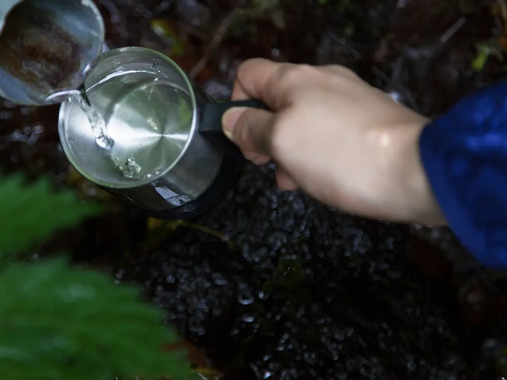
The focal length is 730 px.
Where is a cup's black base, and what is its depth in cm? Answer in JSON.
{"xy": [208, 193], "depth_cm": 44.4}
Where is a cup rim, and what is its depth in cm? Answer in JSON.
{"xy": [139, 180], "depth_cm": 39.6}
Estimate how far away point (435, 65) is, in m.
0.524
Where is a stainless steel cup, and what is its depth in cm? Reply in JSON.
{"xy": [149, 135], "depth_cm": 44.8}
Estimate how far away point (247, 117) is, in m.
0.368
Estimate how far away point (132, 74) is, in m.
0.460
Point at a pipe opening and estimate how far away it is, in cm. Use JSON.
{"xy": [46, 46], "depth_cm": 37.0}
